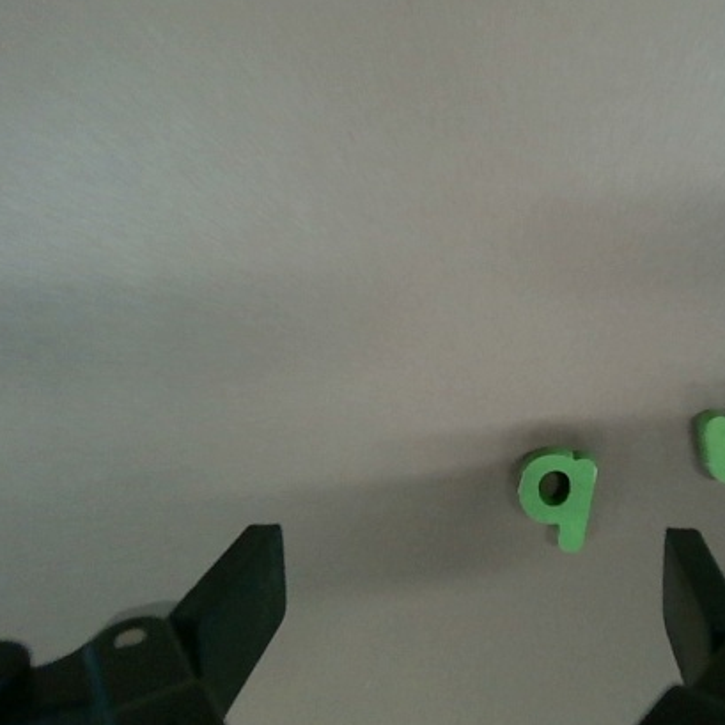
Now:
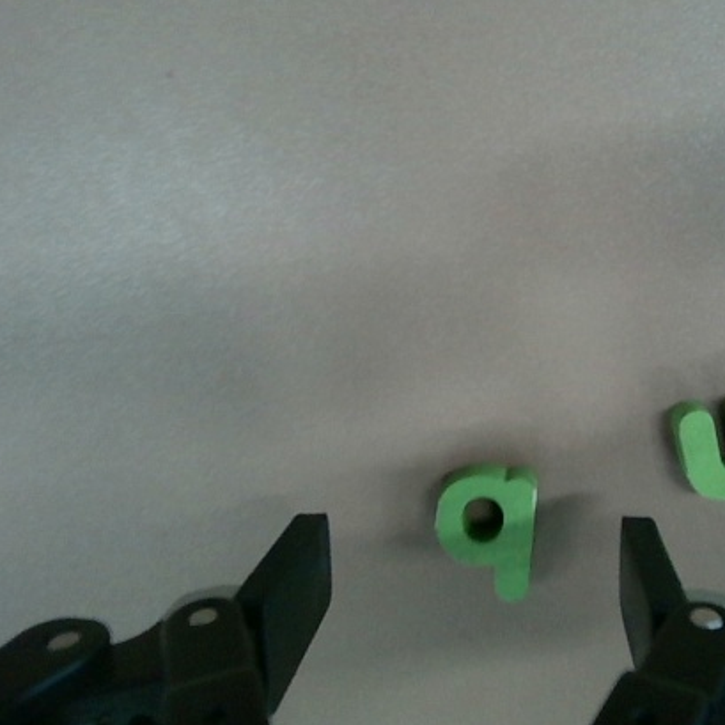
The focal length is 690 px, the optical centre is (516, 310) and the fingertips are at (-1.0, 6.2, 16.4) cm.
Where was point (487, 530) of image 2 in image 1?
[557, 496]
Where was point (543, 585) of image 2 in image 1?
[592, 542]
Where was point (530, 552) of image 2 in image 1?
[588, 515]
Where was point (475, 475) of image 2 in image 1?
[551, 454]
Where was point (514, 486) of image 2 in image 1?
[581, 464]
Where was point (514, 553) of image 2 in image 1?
[576, 515]
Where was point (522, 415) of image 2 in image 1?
[570, 410]
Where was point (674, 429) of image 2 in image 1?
[700, 430]
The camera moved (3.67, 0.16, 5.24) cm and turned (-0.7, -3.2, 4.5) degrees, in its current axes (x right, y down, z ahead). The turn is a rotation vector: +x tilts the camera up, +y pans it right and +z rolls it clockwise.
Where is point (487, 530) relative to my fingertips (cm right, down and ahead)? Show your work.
Same point in image 1: (557, 496)
Lens distortion: small
Without the rotation = (557, 496) rotated by (0.7, 3.2, -4.5) degrees = (610, 483)
Parallax in x = 610 - 487 = 123 px
Pixels from centre = 610 - 516 = 94 px
Depth = (focal length * move right - pixels from centre * move ahead) / parallax = (690 * 3.67 - 94 * 5.24) / 123 = (2532.3 - 492.56) / 123 = 2039.74 / 123 = 16.6 cm
Right of the camera = (x - centre x) * depth / focal length = (487 - 516) * 16.6 / 690 = -0.7 cm
Down from the camera = (y - centre y) * depth / focal length = (530 - 310) * 16.6 / 690 = 5.3 cm
From the fingertips = (right, down, depth) - fingertips = (-0.7, 5.3, 16.6) - (-1.0, 6.2, 16.4) = (0.3, -0.9, 0.2) cm
Between the fingers? yes
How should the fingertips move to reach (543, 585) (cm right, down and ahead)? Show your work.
Same point in image 1: (592, 542)
Lens distortion: small
Without the rotation = (592, 542) rotated by (0.7, 3.2, -4.5) degrees = (649, 526)
Parallax in x = 649 - 543 = 106 px
Pixels from centre = 649 - 516 = 133 px
Depth = (focal length * move right - pixels from centre * move ahead) / parallax = (690 * 3.67 - 133 * 5.24) / 106 = (2532.3 - 696.92) / 106 = 1835.38 / 106 = 17.3 cm
Right of the camera = (x - centre x) * depth / focal length = (543 - 516) * 17.3 / 690 = 0.7 cm
Down from the camera = (y - centre y) * depth / focal length = (585 - 310) * 17.3 / 690 = 6.9 cm
From the fingertips = (right, down, depth) - fingertips = (0.7, 6.9, 17.3) - (-1.0, 6.2, 16.4) = (1.7, 0.7, 0.9) cm
Between the fingers? maybe
